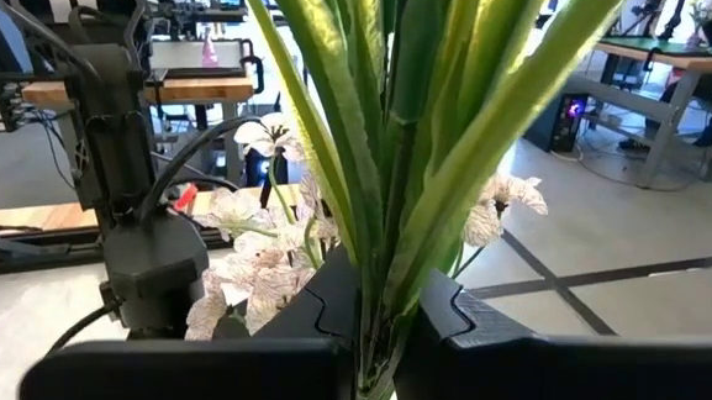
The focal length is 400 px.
### Depth to point (178, 335), please. (Unit: feet) Answer in JSON.
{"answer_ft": 0.9}

### When you look at this picture and think about how far things are from the camera, which would you say is nearer, point (613, 377) or point (662, 78)? Answer in JSON.
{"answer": "point (613, 377)"}

### From the camera's viewpoint, is point (615, 174) closer in than point (95, 80)? Answer in JSON.
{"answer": false}

### Please compute the straight-line distance between point (581, 168) and point (95, 80). (Unit: feet) Answer in JSON.
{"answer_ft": 10.6}

